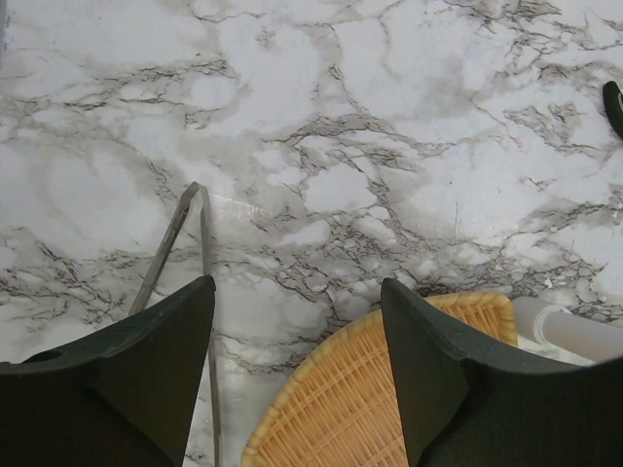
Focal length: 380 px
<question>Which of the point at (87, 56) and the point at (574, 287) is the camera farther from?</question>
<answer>Probably the point at (574, 287).</answer>
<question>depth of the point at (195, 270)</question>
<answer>Roughly 30.2 cm.</answer>
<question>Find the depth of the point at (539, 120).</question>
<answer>Approximately 32.6 cm.</answer>
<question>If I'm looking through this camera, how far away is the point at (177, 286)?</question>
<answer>30.1 cm.</answer>
